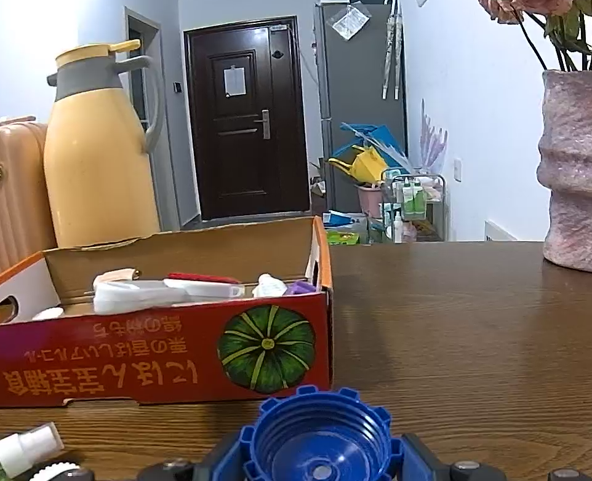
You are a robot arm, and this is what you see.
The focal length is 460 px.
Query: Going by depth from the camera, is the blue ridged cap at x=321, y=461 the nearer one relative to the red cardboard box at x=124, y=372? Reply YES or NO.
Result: YES
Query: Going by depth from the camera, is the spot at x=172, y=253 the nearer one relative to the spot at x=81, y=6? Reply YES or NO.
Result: YES
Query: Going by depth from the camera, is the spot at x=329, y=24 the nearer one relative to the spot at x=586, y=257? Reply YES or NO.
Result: NO
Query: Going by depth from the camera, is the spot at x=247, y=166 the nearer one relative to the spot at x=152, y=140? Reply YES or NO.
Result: NO
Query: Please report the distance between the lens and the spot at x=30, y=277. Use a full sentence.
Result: From the viewpoint of this photo, the spot at x=30, y=277 is 17.6 inches away.
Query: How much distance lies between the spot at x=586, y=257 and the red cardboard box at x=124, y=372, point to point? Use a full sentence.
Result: The vector from the spot at x=586, y=257 to the red cardboard box at x=124, y=372 has a length of 19.5 inches.
